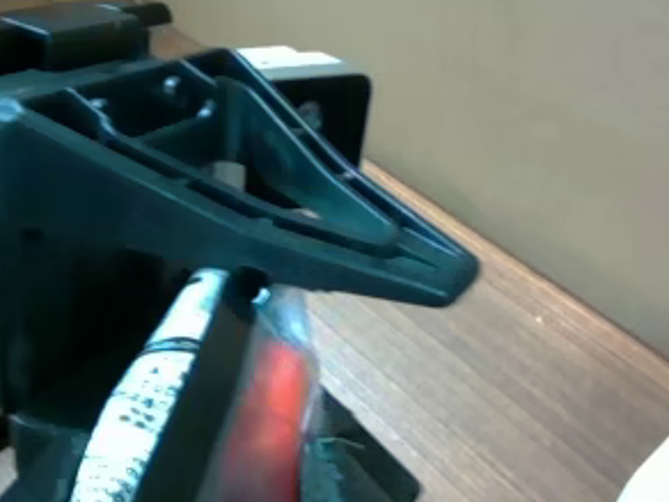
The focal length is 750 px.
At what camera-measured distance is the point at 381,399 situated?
52.3 cm

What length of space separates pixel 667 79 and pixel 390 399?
257mm

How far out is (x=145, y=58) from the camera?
0.556 feet

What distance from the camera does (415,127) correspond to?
0.643 meters

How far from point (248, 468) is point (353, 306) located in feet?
1.612

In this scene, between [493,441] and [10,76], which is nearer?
[10,76]

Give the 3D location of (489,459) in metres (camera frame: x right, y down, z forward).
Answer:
(0.091, 0.127, 0.493)

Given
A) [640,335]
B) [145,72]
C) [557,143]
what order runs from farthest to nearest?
[640,335], [557,143], [145,72]

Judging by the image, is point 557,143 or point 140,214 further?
point 557,143

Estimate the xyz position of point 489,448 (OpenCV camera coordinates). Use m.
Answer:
(0.092, 0.121, 0.498)

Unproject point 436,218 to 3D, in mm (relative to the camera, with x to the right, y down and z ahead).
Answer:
(81, -28, 644)

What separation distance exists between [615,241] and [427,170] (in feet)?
0.563

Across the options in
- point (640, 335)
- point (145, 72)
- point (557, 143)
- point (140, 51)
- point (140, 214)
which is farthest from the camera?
point (640, 335)

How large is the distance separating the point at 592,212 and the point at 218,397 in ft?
1.627

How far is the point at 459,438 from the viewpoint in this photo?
1.649ft

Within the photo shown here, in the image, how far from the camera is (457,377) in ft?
1.751

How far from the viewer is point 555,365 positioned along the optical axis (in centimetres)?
53.9

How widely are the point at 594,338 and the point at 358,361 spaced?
16.0 cm

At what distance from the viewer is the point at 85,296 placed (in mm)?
160

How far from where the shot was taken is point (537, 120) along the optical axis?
0.538 metres

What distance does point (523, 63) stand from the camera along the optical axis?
51.8 centimetres

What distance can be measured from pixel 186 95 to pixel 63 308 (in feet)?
0.174

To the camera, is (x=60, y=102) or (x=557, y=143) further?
(x=557, y=143)
